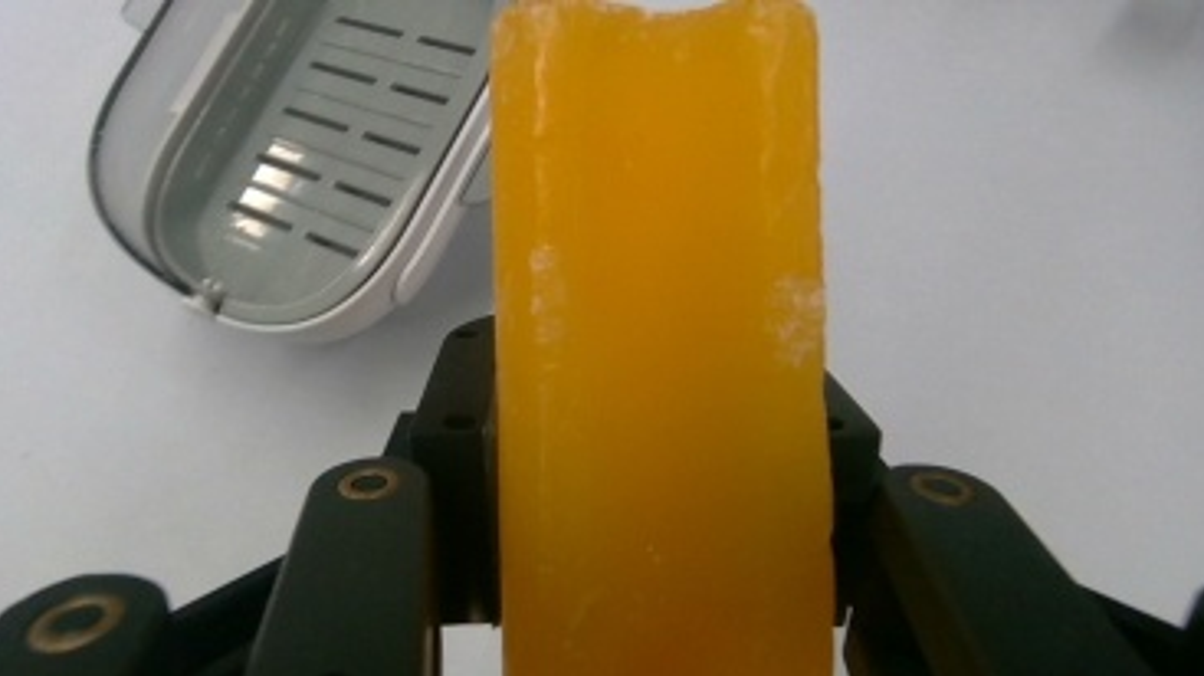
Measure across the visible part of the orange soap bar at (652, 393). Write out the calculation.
Actual span: about 3.4 cm
Endpoints: (501, 396), (822, 390)
Span in the image = sqrt((822 - 501)^2 + (396 - 390)^2) = 321 px
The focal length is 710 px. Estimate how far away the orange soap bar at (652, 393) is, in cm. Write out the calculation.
Distance = focal length * actual span / span in the image = 710 * 3.4 / 321 = 7.5 cm
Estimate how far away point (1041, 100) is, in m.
0.24
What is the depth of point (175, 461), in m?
0.22
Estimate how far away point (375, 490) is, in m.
0.08
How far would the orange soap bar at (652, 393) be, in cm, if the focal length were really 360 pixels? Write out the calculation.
Distance = focal length * actual span / span in the image = 360 * 3.4 / 321 = 3.8 cm
